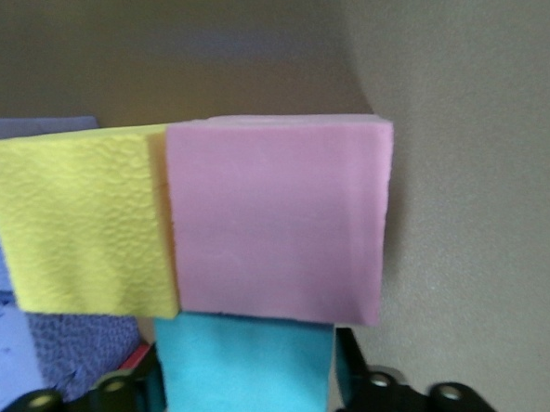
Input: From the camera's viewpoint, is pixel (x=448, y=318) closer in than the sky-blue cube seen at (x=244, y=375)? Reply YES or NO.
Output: NO
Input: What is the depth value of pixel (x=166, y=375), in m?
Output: 0.125 m
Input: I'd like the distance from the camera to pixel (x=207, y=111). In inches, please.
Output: 6.2 in
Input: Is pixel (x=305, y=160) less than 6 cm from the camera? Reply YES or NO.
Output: NO
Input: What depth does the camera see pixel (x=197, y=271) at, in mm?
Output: 108 mm
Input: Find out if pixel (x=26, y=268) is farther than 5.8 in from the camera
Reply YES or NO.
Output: NO
